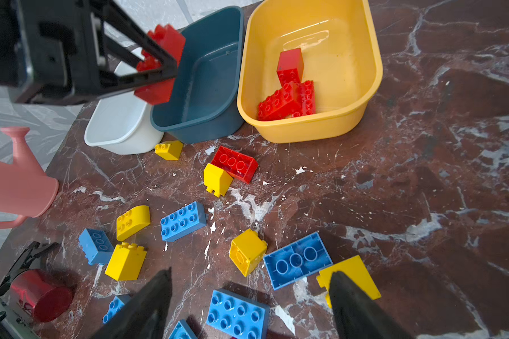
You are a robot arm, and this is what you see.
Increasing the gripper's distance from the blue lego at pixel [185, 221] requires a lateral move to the right.
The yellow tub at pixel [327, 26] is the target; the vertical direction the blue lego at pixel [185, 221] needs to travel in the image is up.
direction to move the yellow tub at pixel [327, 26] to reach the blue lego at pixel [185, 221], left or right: left
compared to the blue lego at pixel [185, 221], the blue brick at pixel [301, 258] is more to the right in this shot.
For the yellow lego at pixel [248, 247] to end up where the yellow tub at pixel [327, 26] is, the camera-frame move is 5 inches right, 12 inches up and 4 inches forward.
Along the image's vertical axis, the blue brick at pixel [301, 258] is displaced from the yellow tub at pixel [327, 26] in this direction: down.
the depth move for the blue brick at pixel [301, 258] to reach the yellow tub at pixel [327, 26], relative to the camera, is farther
